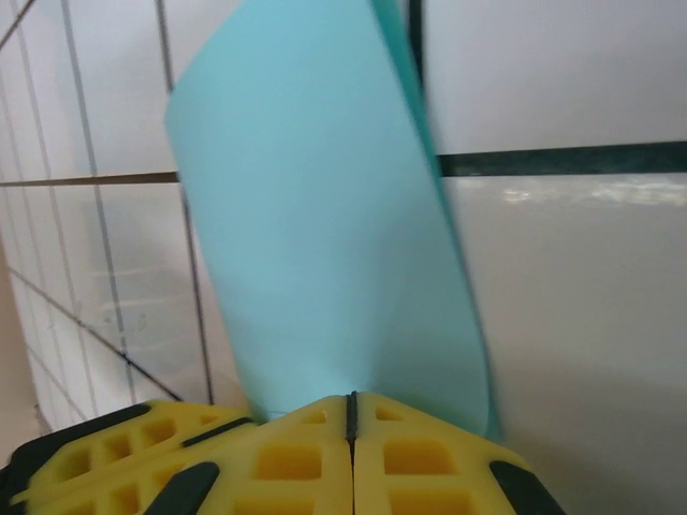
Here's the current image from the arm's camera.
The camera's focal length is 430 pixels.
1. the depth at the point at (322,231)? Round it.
Its depth is about 0.10 m.
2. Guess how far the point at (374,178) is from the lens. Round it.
It's roughly 0.09 m from the lens.
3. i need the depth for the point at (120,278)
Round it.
It's roughly 0.22 m from the lens.
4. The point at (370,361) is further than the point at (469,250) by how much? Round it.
I'd say 0.02 m.
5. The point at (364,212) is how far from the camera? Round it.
Approximately 0.09 m.
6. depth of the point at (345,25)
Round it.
It's 0.09 m away.
